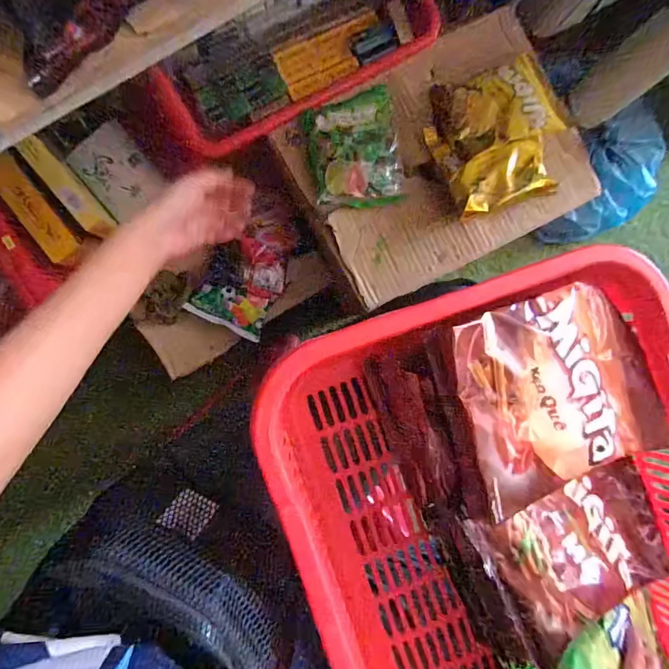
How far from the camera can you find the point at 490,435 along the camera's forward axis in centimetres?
26.4

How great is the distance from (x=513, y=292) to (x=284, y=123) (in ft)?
1.520

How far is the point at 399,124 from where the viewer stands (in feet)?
1.948

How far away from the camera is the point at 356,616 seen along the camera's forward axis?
0.352 meters

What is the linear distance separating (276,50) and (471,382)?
0.572 metres

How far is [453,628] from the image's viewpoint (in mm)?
358

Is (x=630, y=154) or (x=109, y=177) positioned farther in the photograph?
(x=630, y=154)

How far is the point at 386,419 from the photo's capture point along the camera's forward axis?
35.5cm

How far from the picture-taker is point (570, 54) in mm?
688

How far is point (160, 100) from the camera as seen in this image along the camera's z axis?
599 millimetres

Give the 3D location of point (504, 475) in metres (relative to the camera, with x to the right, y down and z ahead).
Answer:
(0.110, 0.092, 0.268)

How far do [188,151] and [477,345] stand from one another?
0.532 m

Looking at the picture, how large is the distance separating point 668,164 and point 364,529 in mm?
1031

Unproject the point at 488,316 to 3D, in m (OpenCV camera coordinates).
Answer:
(0.101, -0.012, 0.271)

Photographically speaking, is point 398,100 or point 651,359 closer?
point 651,359

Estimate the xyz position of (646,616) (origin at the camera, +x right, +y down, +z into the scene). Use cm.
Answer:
(27.0, 24.4, 35.8)

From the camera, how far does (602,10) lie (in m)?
0.631

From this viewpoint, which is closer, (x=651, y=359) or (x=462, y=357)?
(x=462, y=357)

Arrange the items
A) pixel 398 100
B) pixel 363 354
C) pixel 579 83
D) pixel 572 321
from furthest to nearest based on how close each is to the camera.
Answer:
pixel 579 83
pixel 398 100
pixel 363 354
pixel 572 321

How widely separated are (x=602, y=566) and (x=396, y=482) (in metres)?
0.163

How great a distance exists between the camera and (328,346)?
0.850ft

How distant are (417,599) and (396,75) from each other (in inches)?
25.30

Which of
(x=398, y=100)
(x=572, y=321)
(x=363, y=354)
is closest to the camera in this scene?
(x=572, y=321)
